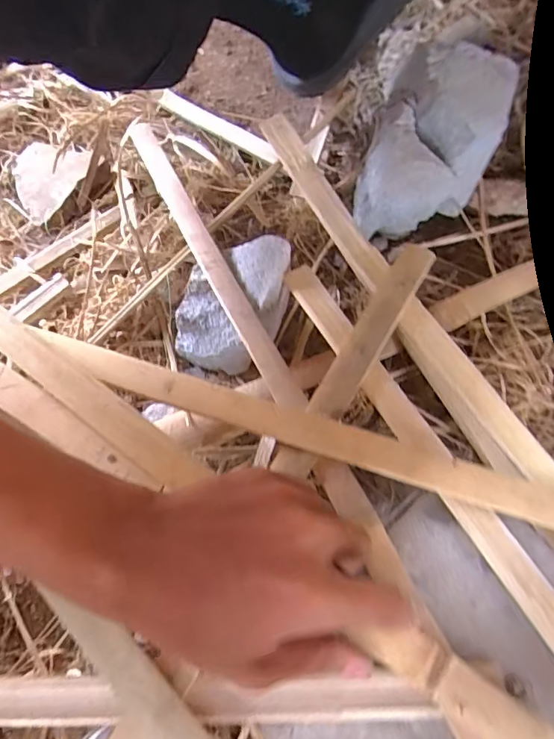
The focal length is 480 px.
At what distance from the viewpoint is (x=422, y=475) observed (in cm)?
29.1

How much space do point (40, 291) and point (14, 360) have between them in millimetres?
134

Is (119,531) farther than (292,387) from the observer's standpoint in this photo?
No

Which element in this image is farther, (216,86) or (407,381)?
(216,86)

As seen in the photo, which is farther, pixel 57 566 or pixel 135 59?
pixel 135 59

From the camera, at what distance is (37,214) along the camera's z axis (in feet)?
1.448

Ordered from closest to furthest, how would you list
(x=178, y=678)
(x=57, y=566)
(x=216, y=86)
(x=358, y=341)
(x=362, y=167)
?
1. (x=57, y=566)
2. (x=178, y=678)
3. (x=358, y=341)
4. (x=362, y=167)
5. (x=216, y=86)

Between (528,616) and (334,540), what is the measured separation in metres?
0.142

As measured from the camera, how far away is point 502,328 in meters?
0.429

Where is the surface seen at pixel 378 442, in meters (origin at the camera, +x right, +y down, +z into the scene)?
(0.062, 0.045, 0.297)

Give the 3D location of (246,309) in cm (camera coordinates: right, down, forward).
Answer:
(-2.2, -4.4, 35.7)

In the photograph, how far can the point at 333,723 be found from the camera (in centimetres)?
25.4

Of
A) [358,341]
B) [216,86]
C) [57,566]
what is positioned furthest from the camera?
[216,86]

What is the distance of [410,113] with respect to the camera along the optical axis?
445mm

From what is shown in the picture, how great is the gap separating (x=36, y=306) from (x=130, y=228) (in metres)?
0.105

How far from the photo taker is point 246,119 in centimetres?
53.0

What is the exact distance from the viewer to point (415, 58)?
1.532 feet

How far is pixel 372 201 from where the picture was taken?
439 millimetres

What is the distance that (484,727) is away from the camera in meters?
0.238

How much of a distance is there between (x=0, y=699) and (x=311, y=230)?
1.337 feet

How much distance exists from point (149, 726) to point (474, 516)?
8.22 inches

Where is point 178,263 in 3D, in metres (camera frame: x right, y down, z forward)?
(-0.084, -0.091, 0.413)

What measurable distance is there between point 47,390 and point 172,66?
0.273 metres
